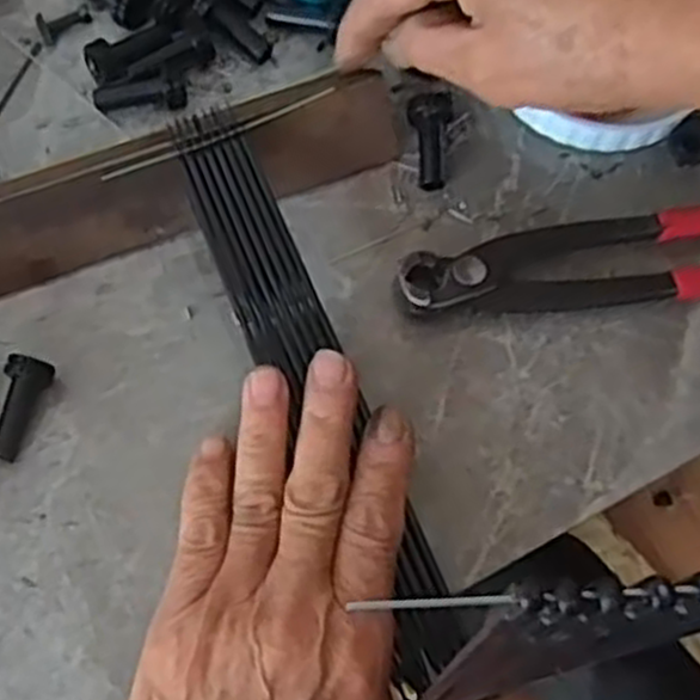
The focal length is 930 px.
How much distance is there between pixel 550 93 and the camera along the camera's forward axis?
1.029 feet

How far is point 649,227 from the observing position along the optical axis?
37.2 centimetres

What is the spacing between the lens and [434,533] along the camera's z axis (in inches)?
12.85

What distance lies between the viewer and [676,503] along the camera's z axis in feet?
3.868

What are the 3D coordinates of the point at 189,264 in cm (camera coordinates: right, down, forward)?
(-6.4, -3.4, 36.2)

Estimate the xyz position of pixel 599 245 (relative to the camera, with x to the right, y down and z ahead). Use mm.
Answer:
(93, -39, 375)

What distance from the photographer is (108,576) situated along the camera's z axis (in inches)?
12.23

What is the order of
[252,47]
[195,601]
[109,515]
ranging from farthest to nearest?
[252,47]
[109,515]
[195,601]

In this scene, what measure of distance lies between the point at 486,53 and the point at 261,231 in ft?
0.318

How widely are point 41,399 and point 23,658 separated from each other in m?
0.092

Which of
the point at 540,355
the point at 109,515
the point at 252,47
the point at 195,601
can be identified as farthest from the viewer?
the point at 252,47

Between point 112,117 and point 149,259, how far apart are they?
0.229ft

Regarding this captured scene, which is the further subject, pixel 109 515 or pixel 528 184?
pixel 528 184

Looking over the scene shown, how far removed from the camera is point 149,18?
40.6 centimetres

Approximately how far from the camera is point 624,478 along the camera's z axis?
34.3cm

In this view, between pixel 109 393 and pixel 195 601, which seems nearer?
pixel 195 601

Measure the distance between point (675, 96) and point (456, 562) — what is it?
0.534 ft

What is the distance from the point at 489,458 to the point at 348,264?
92 mm

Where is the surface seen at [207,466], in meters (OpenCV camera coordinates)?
(-0.050, 0.040, 0.315)

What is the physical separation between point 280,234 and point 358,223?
4.4cm

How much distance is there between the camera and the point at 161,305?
35.4cm

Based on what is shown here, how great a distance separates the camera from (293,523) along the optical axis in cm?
29.9

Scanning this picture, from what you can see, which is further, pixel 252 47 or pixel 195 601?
pixel 252 47
